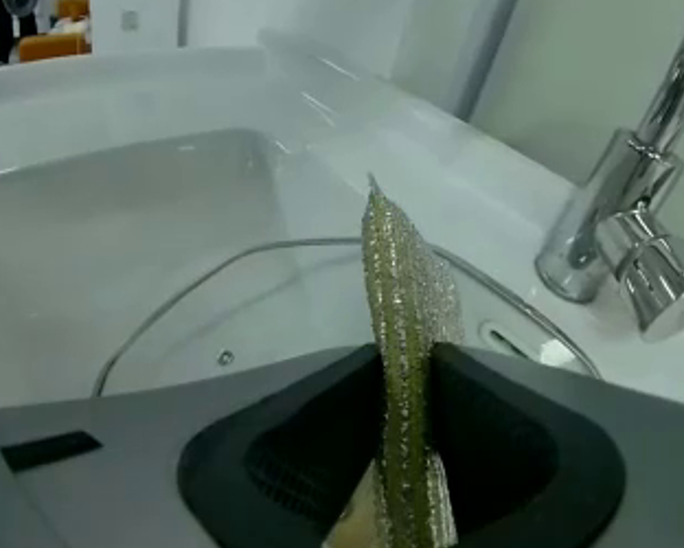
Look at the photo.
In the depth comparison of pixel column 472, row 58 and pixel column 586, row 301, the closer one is pixel column 586, row 301.
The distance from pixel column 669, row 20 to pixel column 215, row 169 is 18.9 inches.
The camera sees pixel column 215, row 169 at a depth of 12.0 inches.
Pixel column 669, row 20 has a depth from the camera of 6.3 inches.
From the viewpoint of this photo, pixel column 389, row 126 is 11.8 inches away.
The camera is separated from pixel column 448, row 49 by 12.3 inches.
